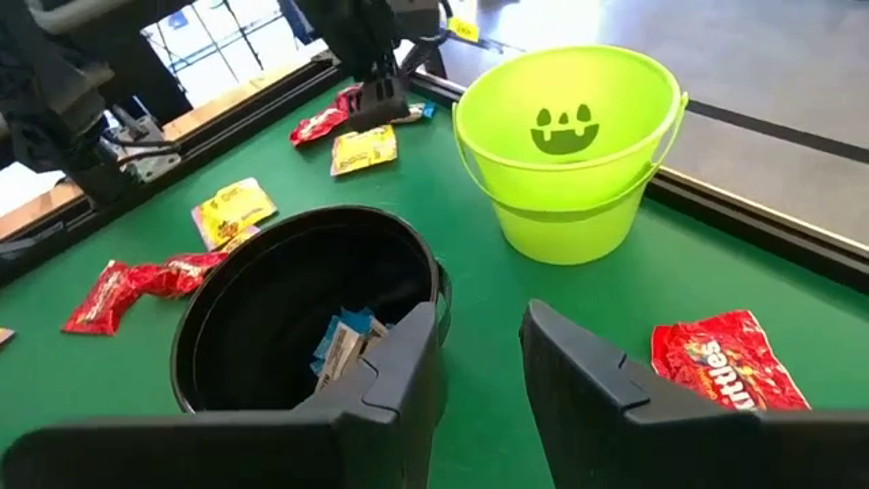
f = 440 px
- In meters, how far is the yellow Sour Patch packet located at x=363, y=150 from the fingertips along x, y and z, given camera axes x right, y up, z backward? Positive values mean it lies in that axis's positive direction from the fingertips.
= (-0.102, 0.127, -0.398)
